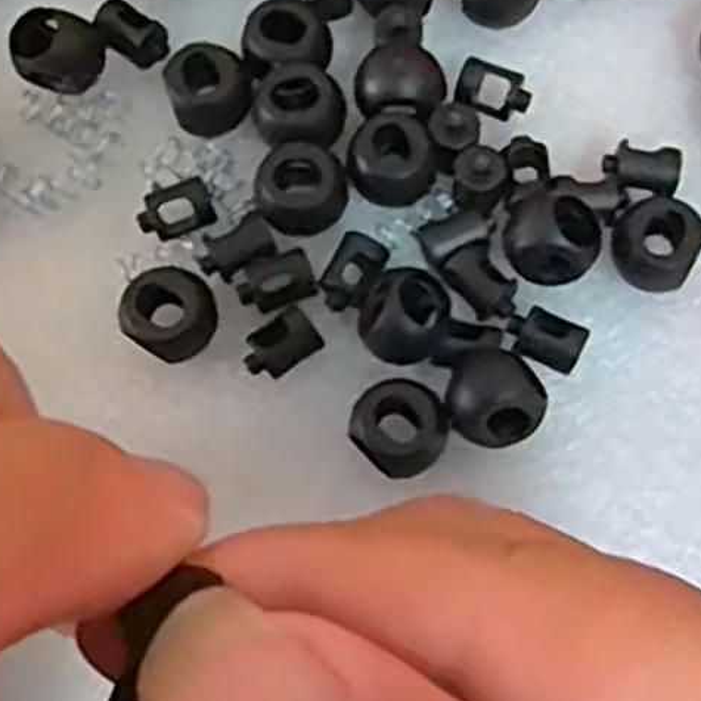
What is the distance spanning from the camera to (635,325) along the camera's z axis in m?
0.209

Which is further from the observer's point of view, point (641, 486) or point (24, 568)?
point (641, 486)

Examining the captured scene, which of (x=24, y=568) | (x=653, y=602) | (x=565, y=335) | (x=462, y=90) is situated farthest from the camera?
(x=462, y=90)

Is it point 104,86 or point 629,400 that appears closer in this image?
point 629,400

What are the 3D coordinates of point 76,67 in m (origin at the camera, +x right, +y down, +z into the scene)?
(-0.055, -0.057, 0.223)

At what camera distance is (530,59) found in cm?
22.8

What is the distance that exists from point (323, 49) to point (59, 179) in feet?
0.195

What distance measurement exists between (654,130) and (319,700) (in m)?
0.164

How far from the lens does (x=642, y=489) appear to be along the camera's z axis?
0.199 m

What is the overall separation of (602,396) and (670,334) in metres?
0.019

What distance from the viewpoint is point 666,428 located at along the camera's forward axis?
0.203 m

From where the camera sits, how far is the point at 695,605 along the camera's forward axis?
0.336ft

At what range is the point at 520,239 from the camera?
20.1 cm

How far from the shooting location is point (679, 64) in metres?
0.226

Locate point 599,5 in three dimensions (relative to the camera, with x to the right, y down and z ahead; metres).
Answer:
(0.053, -0.073, 0.232)

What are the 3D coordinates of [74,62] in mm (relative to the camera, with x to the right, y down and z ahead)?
(-55, -57, 222)

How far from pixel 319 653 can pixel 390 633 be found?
1.1cm

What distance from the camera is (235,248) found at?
0.211m

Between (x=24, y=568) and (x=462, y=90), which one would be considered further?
(x=462, y=90)

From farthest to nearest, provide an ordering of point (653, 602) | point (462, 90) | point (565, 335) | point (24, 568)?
point (462, 90) > point (565, 335) > point (653, 602) > point (24, 568)

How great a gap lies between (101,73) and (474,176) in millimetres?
81

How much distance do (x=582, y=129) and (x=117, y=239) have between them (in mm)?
96

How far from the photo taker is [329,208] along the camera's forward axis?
215mm
